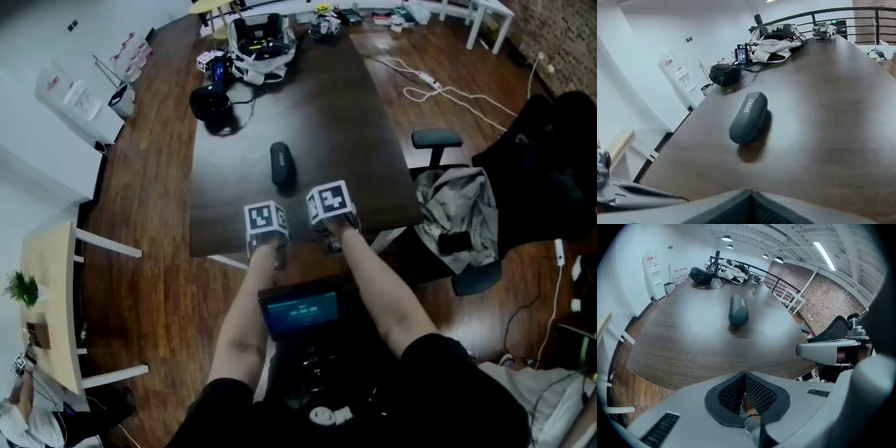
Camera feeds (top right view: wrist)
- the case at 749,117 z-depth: 26.2 centimeters
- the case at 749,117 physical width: 6.2 centimeters
